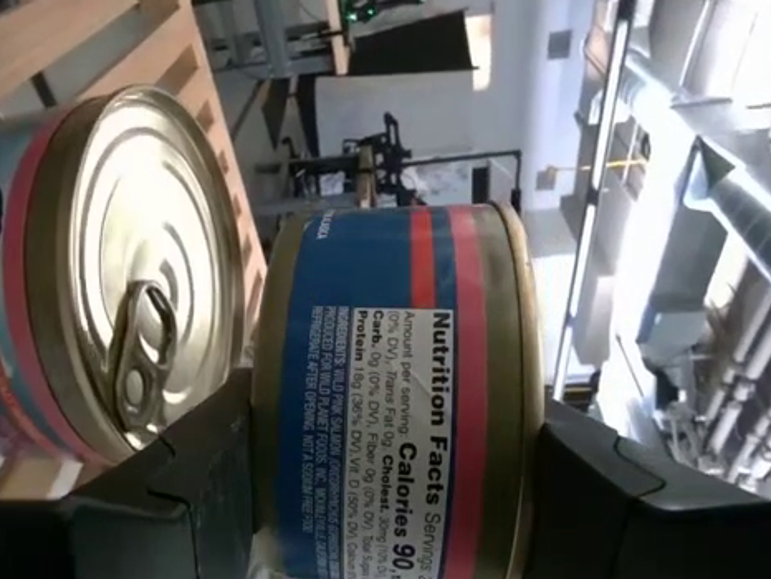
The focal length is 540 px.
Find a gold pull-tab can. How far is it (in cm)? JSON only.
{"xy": [73, 273], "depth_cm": 9.2}
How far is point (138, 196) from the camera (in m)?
0.115
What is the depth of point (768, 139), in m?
2.651
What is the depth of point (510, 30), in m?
3.454
